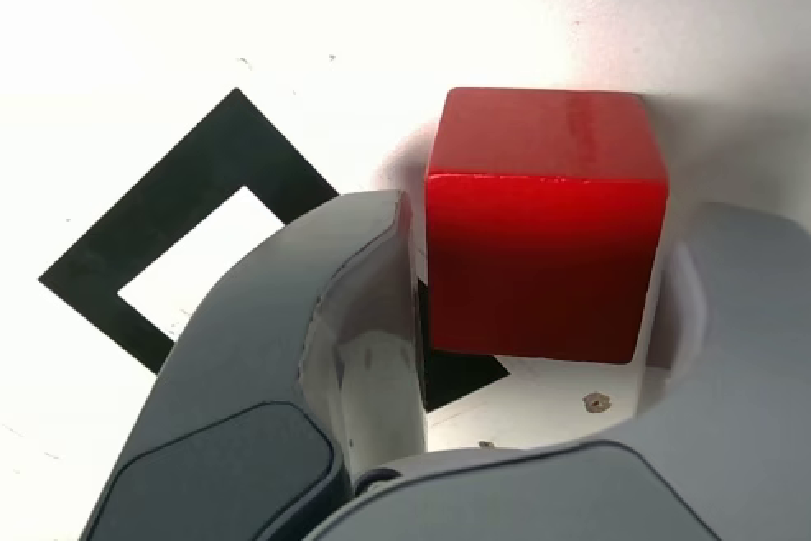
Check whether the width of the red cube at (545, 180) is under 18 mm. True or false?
False
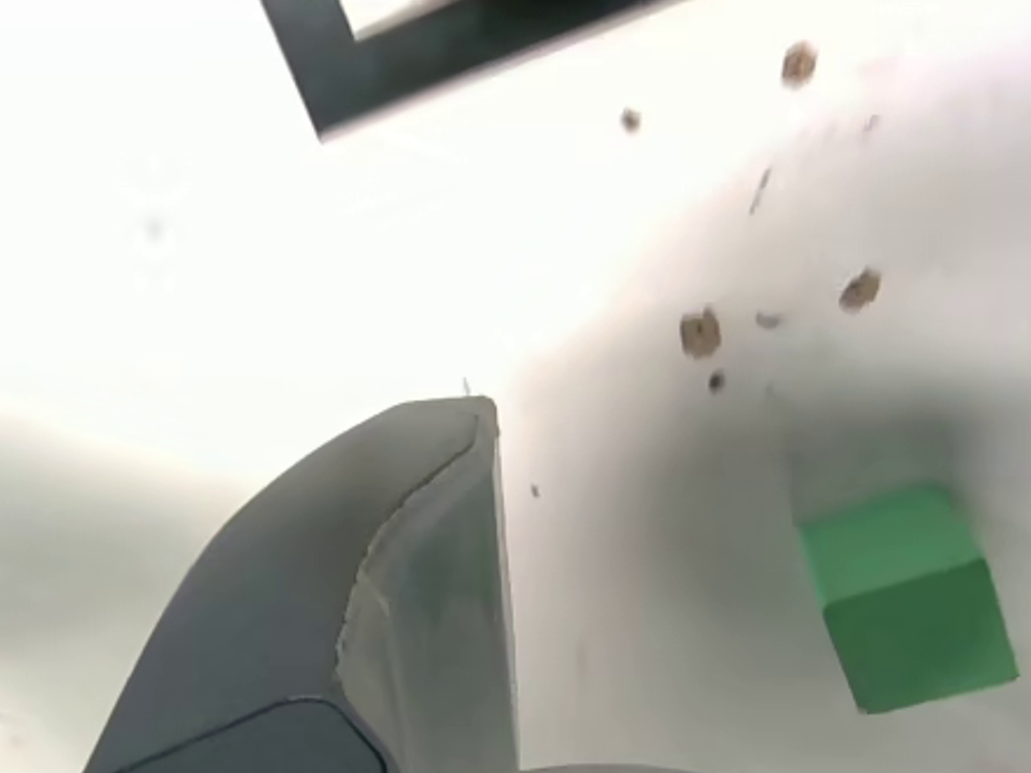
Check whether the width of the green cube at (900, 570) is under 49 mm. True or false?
True
